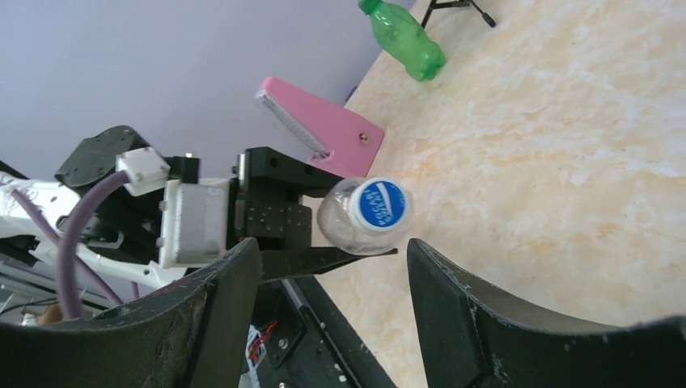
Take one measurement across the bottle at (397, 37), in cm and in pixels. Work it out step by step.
Actual size ≈ 5.9 cm
Edge pixels: (385, 50), (415, 20)
Size in the image = √((415 - 385)² + (50 - 20)²) = 42 px
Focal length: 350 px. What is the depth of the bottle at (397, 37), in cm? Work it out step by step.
Distance = focal length × actual size / size in the image = 350 × 5.9 / 42 = 49.2 cm
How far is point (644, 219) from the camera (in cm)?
24.6
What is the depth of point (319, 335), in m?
0.439
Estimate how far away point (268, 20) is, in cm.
72.1
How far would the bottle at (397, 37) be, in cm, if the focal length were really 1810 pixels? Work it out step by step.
Distance = focal length × actual size / size in the image = 1810 × 5.9 / 42 = 254.3 cm
